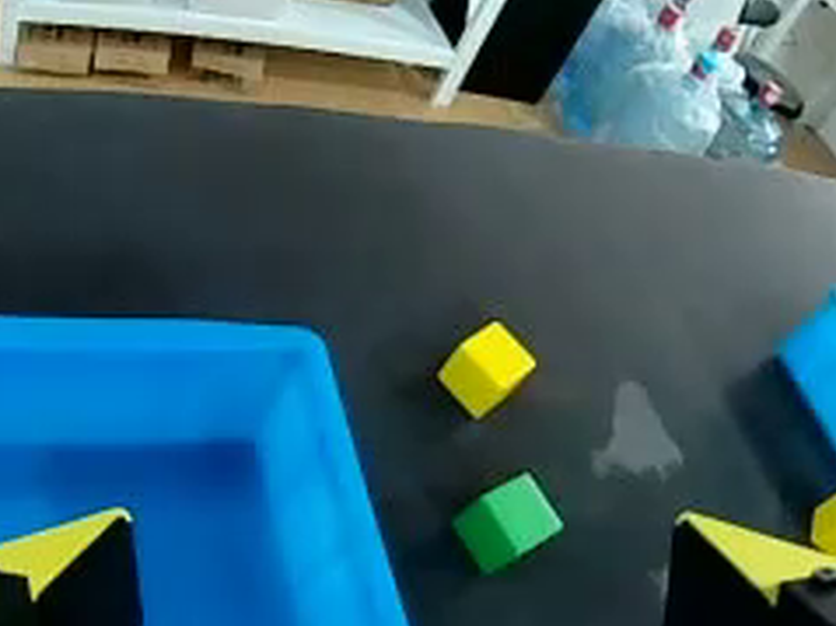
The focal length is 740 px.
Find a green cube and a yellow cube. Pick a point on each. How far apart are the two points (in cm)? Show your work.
Green cube: pixel (512, 519), depth: about 29.4 cm
Yellow cube: pixel (487, 365), depth: about 34.8 cm
Difference in the image plane: about 5.9 cm
Depth difference = 34.8 - 29.4 = 5.4 cm
Straight-line distance = sqrt(difference in the image plane^2 + depth difference^2) = sqrt(5.9^2 + 5.4^2) = 8.0 cm
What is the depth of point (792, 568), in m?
0.08
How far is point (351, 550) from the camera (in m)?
0.23
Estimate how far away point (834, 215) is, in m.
0.76
